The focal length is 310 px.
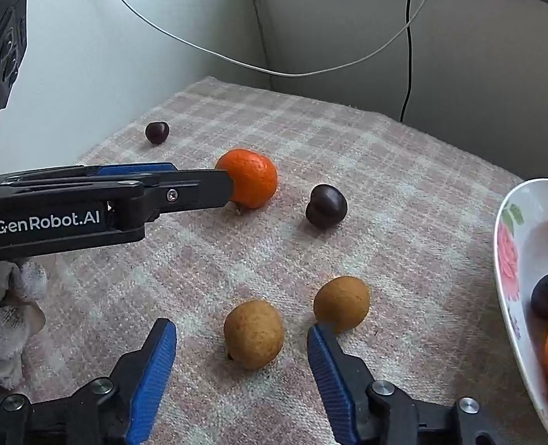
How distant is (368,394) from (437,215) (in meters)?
0.144

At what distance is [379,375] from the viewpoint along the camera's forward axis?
121 mm

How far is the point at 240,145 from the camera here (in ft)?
0.837

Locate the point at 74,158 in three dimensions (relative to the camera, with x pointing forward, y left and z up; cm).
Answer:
(30.1, 23.0, 8.1)

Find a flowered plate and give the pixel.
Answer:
[516, 253]

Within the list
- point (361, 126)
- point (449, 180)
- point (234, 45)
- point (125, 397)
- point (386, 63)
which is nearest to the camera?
point (125, 397)

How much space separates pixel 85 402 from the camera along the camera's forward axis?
0.057 metres

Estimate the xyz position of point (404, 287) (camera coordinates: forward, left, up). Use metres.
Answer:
(0.150, -0.070, -0.033)

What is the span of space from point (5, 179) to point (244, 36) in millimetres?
437

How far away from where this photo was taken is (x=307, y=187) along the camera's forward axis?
0.210 m

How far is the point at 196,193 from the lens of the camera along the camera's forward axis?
0.440ft

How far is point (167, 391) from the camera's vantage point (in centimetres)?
12.3

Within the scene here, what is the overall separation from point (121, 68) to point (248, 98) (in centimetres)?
15.8

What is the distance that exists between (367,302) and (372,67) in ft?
1.099

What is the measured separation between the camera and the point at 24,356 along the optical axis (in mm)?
135

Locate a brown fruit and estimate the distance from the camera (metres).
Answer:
[253,332], 0.120 metres

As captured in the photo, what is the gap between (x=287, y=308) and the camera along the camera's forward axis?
0.496 ft

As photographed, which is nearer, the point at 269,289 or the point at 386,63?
the point at 269,289

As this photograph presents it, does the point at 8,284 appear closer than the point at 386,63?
Yes
